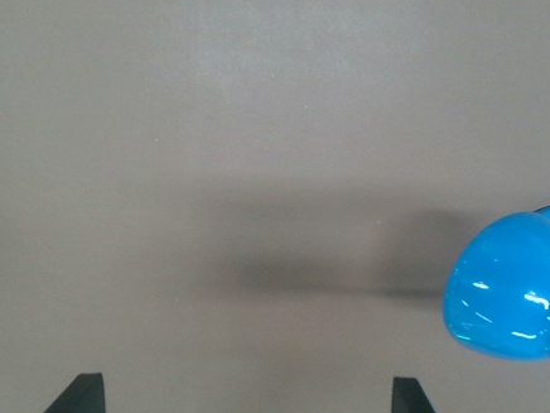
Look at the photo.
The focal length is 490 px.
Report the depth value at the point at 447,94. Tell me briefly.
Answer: The camera is separated from the point at 447,94 by 52.6cm.
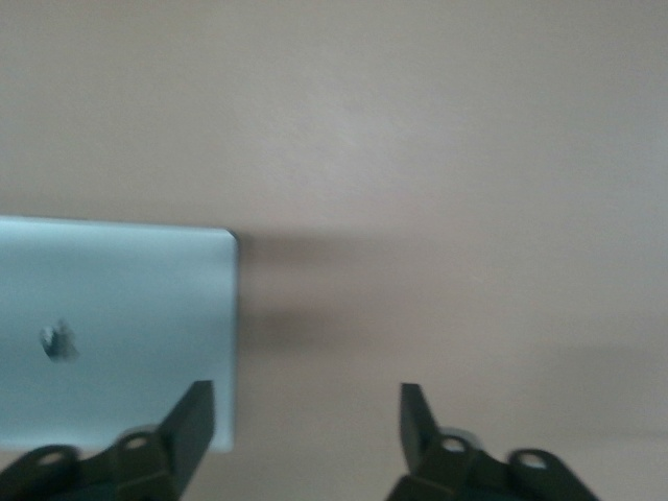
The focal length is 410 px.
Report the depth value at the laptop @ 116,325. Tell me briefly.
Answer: The camera is separated from the laptop @ 116,325 by 35.8cm.
